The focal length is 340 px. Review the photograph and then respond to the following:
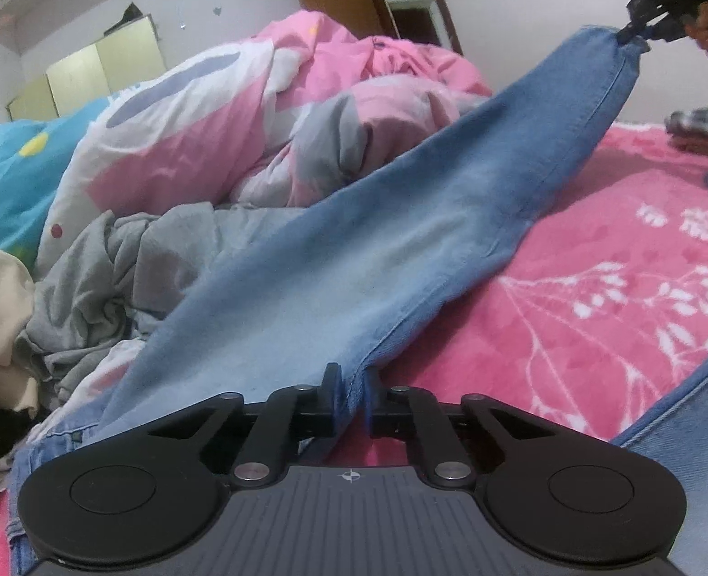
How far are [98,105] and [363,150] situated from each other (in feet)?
1.61

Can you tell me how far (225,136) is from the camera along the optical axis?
16.13 inches

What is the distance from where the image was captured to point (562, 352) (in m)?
0.16

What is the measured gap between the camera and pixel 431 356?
0.645ft

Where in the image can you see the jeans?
(351,276)

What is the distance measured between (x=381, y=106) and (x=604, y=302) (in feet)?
1.07

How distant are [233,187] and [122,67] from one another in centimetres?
180.4

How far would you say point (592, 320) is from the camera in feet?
0.56

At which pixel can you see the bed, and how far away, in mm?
(601,290), 184 mm

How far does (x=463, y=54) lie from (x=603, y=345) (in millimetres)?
2140

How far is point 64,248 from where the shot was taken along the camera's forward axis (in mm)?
329

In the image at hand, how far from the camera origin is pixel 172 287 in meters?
0.32

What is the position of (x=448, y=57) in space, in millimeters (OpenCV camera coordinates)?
(285, -695, 830)

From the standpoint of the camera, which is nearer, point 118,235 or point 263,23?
point 118,235

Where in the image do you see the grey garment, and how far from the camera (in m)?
(125, 267), 0.301 m

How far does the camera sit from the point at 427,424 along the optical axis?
0.08 m

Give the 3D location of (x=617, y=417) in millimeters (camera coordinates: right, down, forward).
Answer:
(124, 60, 116)

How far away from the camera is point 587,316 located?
0.569 ft

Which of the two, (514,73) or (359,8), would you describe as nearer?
(514,73)

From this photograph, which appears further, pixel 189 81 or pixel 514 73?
pixel 514 73
